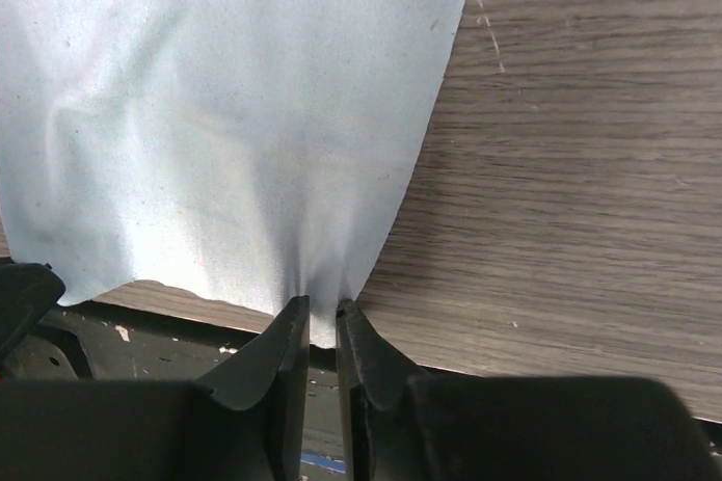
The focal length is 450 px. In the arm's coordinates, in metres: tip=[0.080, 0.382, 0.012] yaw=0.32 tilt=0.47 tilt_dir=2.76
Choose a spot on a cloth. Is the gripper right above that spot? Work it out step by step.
Cloth: at (216, 145)
Going straight down, the gripper lands at: (323, 303)
Offset right in the picture ≈ -0.032 m
Offset up in the picture ≈ 0.052 m
Picture right, in the arm's axes = (cos(yaw), sin(yaw)) = (cos(0.32), sin(0.32)) = (0.949, 0.315)
Picture up, in the arm's axes = (-sin(yaw), cos(yaw)) = (-0.315, 0.949)
Move = offset right · picture right + offset up · picture up = -0.032 · (0.949, 0.315) + 0.052 · (-0.315, 0.949) = (-0.047, 0.039) m
Target = tip + move = (0.080, 0.382) + (-0.047, 0.039) = (0.033, 0.421) m
Length of the move = √((-0.047)² + 0.039²) = 0.061 m
Lined up (within 0.02 m)? 0.061 ≥ 0.02, so no
